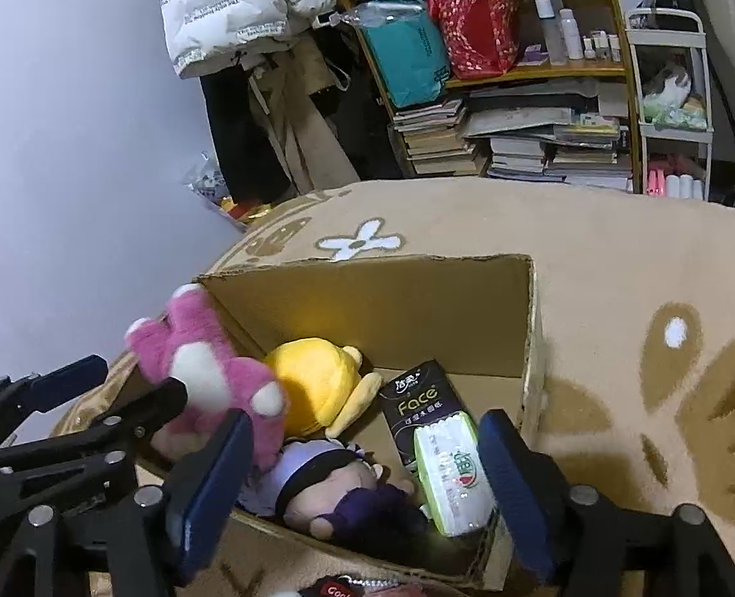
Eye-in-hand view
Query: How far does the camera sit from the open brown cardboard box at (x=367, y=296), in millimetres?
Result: Roughly 240 mm.
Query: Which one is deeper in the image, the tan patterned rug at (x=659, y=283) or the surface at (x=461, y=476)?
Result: The tan patterned rug at (x=659, y=283).
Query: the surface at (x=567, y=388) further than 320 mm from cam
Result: Nope.
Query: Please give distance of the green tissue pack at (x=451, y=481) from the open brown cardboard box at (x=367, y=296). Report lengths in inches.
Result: Roughly 4.8 in.
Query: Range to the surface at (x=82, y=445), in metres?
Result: Roughly 0.116 m.
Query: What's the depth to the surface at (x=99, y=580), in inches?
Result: Roughly 9.0 in.
